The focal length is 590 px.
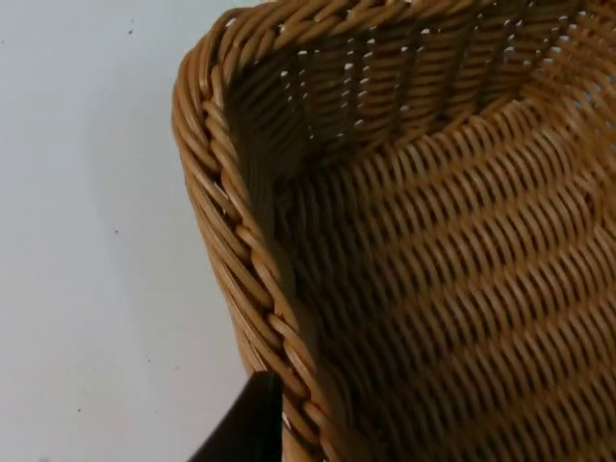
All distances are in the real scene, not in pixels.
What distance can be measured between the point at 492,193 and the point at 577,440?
9.8 centimetres

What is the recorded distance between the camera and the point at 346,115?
217mm

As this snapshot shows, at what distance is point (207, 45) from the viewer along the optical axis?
17.0 centimetres

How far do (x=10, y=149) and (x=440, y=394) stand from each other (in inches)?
7.03

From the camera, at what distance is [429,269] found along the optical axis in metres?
0.225

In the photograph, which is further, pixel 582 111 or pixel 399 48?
pixel 582 111

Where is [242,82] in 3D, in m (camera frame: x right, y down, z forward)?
(-0.020, -0.047, 0.174)

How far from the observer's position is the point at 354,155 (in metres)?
0.233

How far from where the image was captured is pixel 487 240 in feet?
0.761

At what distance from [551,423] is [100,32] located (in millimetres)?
227

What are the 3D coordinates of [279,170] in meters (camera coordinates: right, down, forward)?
(-0.012, -0.026, 0.218)

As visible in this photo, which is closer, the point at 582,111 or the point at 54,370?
the point at 54,370

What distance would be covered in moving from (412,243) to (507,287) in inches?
1.61

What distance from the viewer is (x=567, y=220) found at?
9.52 inches

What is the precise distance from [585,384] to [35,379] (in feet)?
0.645

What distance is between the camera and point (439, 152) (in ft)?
0.788

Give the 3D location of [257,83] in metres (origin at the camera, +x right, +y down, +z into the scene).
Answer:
(-0.016, -0.048, 0.179)

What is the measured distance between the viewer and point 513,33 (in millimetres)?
214

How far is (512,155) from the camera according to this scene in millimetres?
246

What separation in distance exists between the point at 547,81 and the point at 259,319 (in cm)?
17.0
